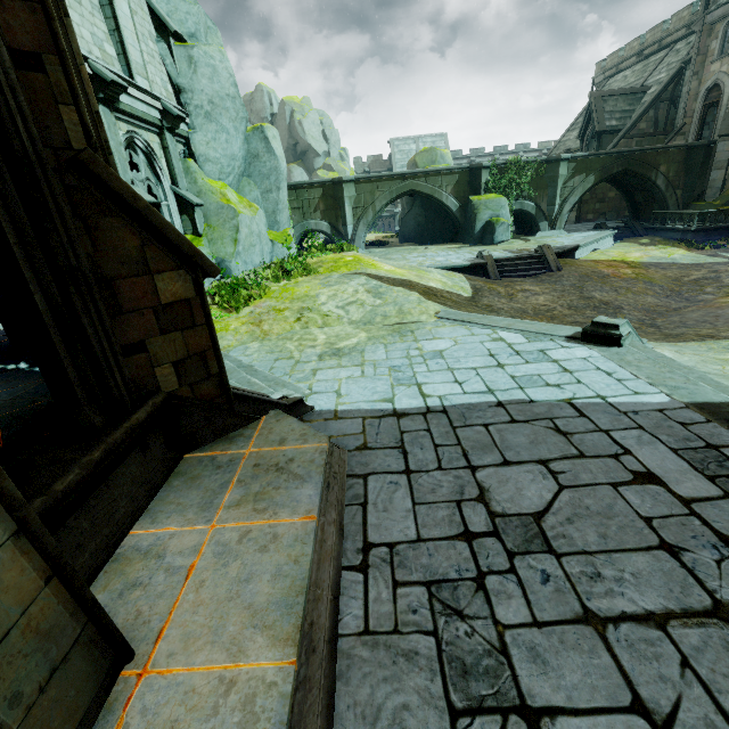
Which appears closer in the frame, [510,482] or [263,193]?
[510,482]

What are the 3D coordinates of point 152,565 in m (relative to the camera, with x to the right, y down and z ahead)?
(-1.71, 1.62, 2.93)

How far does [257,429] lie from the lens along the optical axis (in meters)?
4.68

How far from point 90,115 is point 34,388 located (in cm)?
399

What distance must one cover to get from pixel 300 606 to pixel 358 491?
4.81 ft

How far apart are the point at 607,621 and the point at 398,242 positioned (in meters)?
32.5

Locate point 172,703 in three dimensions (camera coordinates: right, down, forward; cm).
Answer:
(-109, 192, 207)

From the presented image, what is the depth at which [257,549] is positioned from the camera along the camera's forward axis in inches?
117

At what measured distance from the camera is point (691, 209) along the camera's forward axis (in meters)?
25.0

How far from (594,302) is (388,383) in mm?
10819

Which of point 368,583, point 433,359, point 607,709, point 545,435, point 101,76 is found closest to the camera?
point 607,709

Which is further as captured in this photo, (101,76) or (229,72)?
(229,72)

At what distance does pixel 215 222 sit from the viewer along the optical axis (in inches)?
511

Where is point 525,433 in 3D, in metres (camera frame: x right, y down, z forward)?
(2.03, 0.87, 4.60)

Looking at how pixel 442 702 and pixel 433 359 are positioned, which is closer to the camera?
pixel 442 702

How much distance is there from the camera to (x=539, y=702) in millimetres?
2154

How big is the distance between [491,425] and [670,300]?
14534mm

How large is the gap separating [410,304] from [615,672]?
8.68 m

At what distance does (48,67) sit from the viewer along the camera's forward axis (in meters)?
2.89

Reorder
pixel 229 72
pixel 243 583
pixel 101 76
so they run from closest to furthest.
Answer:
pixel 243 583 < pixel 101 76 < pixel 229 72

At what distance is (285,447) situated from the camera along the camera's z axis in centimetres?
428

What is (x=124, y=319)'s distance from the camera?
363 cm

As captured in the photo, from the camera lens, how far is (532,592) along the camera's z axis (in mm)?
2748
